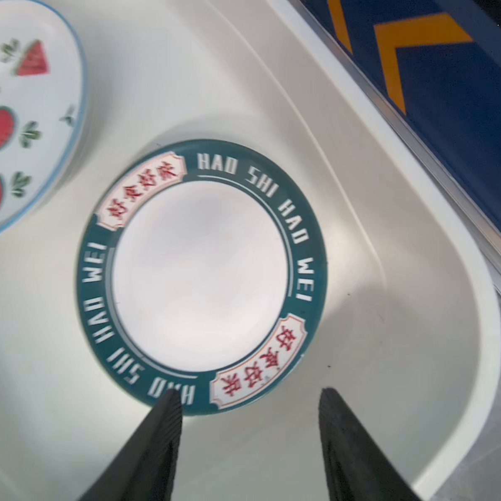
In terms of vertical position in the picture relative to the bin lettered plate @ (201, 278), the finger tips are further down.
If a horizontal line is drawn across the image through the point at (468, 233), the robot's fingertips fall below it.
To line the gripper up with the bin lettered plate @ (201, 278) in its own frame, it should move 3.7 centimetres left and 3.8 centimetres down.
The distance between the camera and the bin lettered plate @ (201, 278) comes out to 22.5 centimetres.
